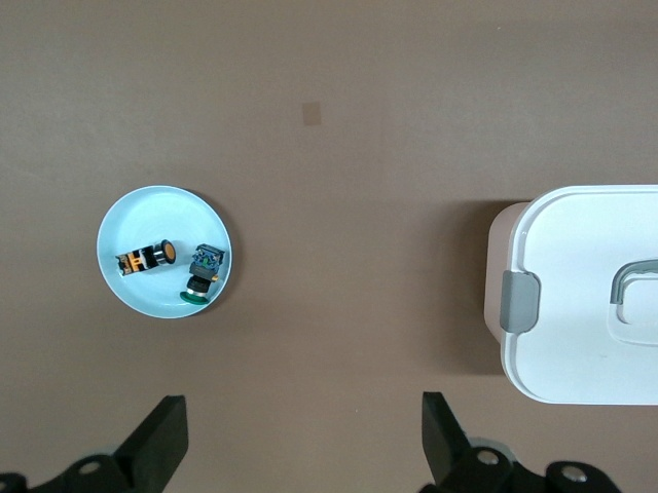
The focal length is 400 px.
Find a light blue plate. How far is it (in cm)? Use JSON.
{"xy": [151, 215], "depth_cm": 55.1}
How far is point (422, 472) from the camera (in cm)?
61.5
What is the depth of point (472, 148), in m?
0.535
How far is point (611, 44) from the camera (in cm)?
51.3
